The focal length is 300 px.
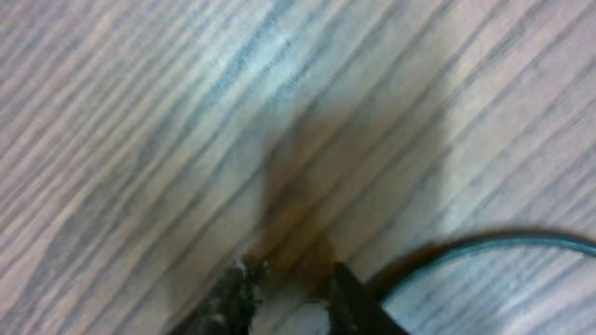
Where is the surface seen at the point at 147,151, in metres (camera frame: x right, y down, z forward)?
(-0.047, -0.005, 0.096)

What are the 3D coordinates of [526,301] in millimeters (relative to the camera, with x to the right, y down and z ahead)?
(73, 43, 95)

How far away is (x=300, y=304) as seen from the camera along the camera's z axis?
99mm

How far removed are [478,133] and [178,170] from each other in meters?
0.092

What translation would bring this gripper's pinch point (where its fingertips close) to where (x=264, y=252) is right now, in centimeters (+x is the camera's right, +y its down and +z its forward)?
(-1.0, -0.7, 0.3)

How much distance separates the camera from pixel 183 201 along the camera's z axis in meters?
0.097

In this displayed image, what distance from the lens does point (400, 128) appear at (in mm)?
90

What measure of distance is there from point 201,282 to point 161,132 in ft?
0.166

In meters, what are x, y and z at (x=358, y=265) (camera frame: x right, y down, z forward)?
(0.020, 0.032, 0.096)

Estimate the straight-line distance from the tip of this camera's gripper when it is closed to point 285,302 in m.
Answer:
0.012

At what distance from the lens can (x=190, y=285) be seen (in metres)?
0.100

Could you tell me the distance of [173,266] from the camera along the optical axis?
0.328 feet

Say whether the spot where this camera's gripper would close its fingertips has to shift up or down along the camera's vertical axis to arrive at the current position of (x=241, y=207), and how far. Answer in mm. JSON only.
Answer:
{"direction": "up", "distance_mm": 22}

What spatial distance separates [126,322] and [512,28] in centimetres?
15.3

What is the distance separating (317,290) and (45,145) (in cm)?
10.0

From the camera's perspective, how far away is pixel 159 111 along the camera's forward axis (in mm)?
94

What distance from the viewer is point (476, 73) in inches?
3.43

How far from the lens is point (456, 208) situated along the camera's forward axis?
9.2cm

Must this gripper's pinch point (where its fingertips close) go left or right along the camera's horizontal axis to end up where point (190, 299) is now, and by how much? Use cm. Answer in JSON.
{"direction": "left", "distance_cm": 3.5}

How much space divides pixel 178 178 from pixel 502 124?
3.94 inches

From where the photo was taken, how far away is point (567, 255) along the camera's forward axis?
92 mm
